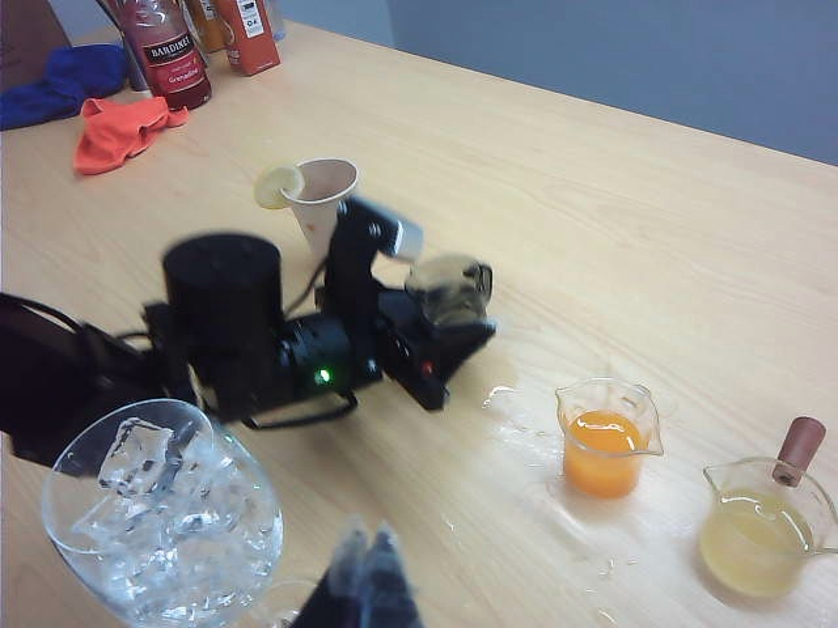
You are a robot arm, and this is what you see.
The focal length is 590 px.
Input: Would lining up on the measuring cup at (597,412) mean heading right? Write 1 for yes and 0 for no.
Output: 1
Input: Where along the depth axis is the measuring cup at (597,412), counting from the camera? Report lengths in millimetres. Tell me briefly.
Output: That's 398 millimeters.
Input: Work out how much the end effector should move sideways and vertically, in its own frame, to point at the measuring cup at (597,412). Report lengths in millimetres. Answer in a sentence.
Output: It's 118 millimeters to the right and 184 millimeters down in the gripper's frame.
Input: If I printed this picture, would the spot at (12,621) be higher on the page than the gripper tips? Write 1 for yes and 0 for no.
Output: 0.
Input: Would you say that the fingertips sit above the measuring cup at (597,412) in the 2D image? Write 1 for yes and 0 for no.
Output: 0.
